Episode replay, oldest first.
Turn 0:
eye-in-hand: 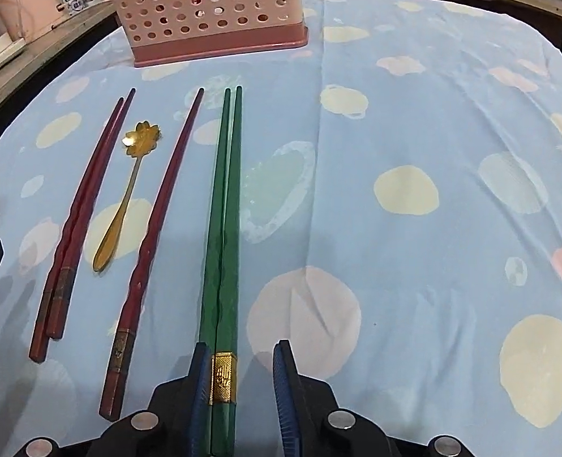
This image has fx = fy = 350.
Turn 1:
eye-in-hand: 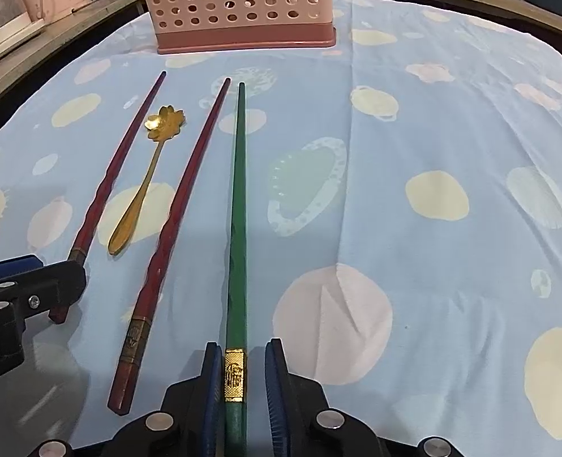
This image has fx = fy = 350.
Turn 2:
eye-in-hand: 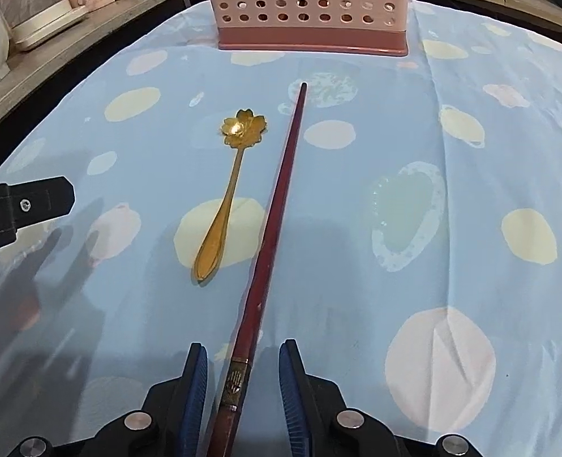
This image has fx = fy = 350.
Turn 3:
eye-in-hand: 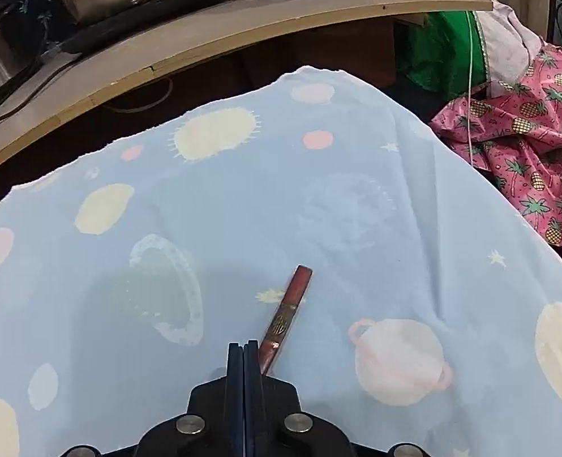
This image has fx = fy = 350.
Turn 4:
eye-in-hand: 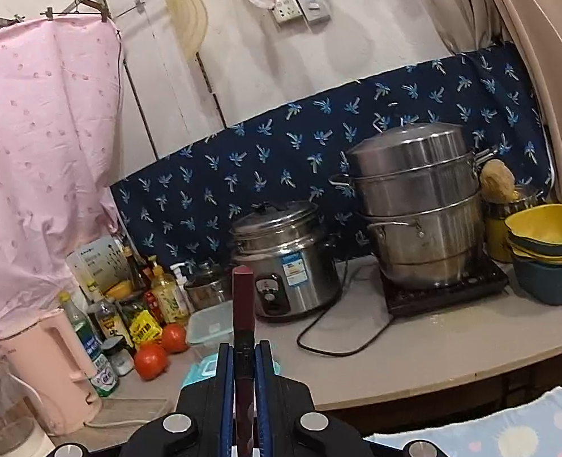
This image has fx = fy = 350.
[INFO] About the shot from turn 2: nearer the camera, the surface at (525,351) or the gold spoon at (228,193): The surface at (525,351)
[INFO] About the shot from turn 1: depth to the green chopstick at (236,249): 5.9 inches
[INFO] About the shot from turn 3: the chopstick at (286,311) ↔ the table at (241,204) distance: 2.8 inches
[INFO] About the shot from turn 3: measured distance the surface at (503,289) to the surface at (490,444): 2.7 inches
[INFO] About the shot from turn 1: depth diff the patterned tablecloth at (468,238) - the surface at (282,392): 2.4 inches
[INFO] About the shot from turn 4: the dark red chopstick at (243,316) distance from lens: 4.0 inches
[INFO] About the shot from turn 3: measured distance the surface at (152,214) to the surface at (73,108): 8.8 inches
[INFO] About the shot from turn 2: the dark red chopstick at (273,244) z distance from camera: 6.2 inches
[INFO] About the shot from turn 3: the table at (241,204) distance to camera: 7.5 inches
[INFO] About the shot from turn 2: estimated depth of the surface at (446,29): 13.0 inches
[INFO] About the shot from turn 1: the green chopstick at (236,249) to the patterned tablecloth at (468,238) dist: 4.2 inches
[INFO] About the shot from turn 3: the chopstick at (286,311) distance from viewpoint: 5.5 inches
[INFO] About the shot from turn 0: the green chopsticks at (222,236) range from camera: 6.5 inches
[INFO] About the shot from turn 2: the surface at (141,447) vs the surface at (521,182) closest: The surface at (141,447)
